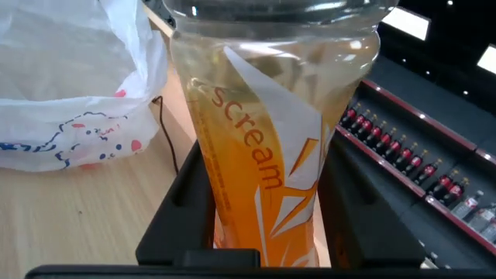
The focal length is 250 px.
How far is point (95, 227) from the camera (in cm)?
25.0
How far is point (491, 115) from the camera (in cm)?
169.6
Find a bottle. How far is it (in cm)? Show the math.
Location: (429, 170)
Edges: (416, 183), (440, 159)
Size in the image = √((440 − 416)² + (183 − 159)²) = 34 px
Real size ≈ 22.2 cm
Distance from the camera = focal length × real size / size in the image = 250 × 22.2 / 34 = 163.2 cm
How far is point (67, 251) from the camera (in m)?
0.215
